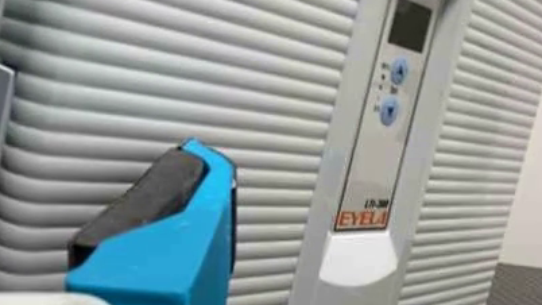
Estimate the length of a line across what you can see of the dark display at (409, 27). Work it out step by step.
True size ≈ 1.9 cm
Edge pixels: (405, 46), (416, 4)
Apparent size = sqrt((416 - 405)^2 + (46 - 4)^2) = 43 px
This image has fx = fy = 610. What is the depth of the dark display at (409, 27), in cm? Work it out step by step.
Depth = focal length * true size / apparent size = 610 * 1.9 / 43 = 27.0 cm
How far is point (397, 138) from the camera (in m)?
0.285
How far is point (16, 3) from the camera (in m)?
0.183
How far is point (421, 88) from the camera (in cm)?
28.8
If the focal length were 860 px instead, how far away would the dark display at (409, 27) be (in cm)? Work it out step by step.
Depth = focal length * true size / apparent size = 860 * 1.9 / 43 = 38.0 cm
